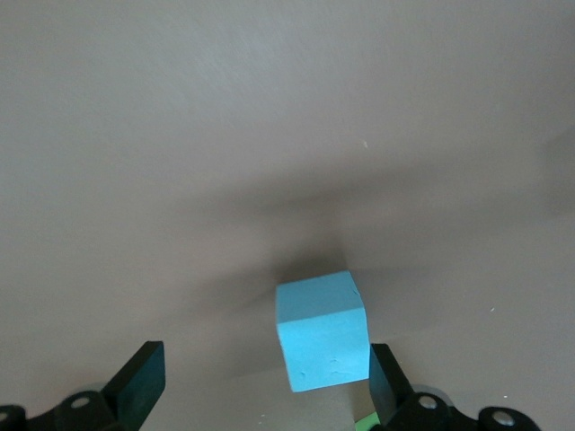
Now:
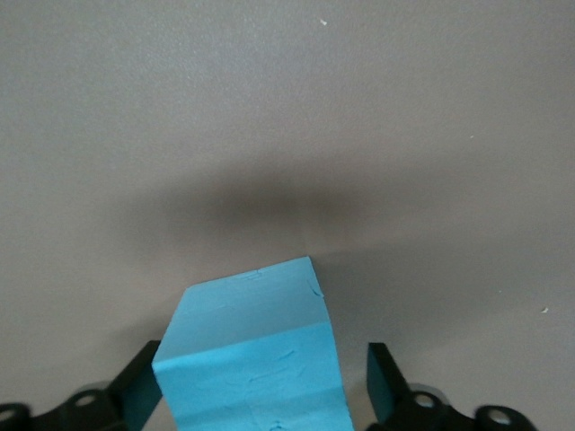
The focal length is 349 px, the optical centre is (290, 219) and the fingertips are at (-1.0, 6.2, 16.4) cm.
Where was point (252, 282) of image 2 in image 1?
[317, 284]
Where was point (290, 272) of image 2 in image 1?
[339, 280]
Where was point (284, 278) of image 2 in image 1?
[336, 283]
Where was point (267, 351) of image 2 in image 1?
[332, 321]
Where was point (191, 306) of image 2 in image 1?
[285, 297]
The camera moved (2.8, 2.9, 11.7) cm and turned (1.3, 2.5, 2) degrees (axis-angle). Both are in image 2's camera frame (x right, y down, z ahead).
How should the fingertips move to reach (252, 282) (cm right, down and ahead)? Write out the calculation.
Match in image 1: (317, 284)
Lens distortion: small
Without the rotation = (317, 284) rotated by (-1.3, -2.5, -2) degrees = (304, 291)
Shift in x = 304 - 252 = 52 px
Pixels from centre = 304 - 290 = 14 px
Depth = (focal length * move right - pixels from centre * move ahead) / shift = (349 * 2.8 - 14 * 11.7) / 52 = (977.2 - 163.8) / 52 = 813.4 / 52 = 15.6 cm
Right of the camera = (x - centre x) * depth / focal length = (252 - 290) * 15.6 / 349 = -1.7 cm
Down from the camera = (y - centre y) * depth / focal length = (282 - 219) * 15.6 / 349 = 2.8 cm
Offset = (right, down, depth) - fingertips = (-1.7, 2.8, 15.6) - (-1.0, 6.2, 16.4) = (-0.7, -3.4, -0.8) cm
Between the fingers? no
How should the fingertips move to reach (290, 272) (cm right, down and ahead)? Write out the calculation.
Match in image 1: (339, 280)
Lens distortion: small
Without the rotation = (339, 280) rotated by (-1.3, -2.5, -2) degrees = (326, 286)
Shift in x = 326 - 290 = 36 px
Pixels from centre = 326 - 290 = 36 px
Depth = (focal length * move right - pixels from centre * move ahead) / shift = (349 * 2.8 - 36 * 11.7) / 36 = (977.2 - 421.2) / 36 = 556 / 36 = 15.4 cm
Right of the camera = (x - centre x) * depth / focal length = (290 - 290) * 15.4 / 349 = 0.0 cm
Down from the camera = (y - centre y) * depth / focal length = (272 - 219) * 15.4 / 349 = 2.3 cm
Offset = (right, down, depth) - fingertips = (0.0, 2.3, 15.4) - (-1.0, 6.2, 16.4) = (1.0, -3.9, -1.0) cm
Between the fingers? no
